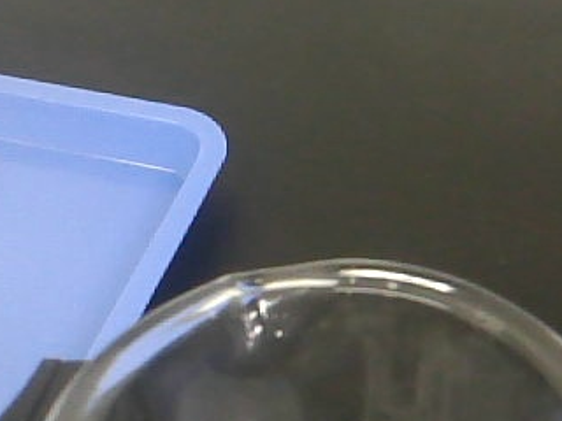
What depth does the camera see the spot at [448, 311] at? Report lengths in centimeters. 11.2 centimeters.
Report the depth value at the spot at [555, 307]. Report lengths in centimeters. 41.4 centimeters.
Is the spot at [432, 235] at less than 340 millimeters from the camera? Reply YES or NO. NO
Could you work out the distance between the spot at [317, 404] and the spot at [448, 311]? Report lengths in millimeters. It comes to 23 millimeters.
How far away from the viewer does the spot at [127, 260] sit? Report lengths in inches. 17.7 inches from the camera.
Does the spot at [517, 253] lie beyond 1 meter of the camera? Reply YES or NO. NO
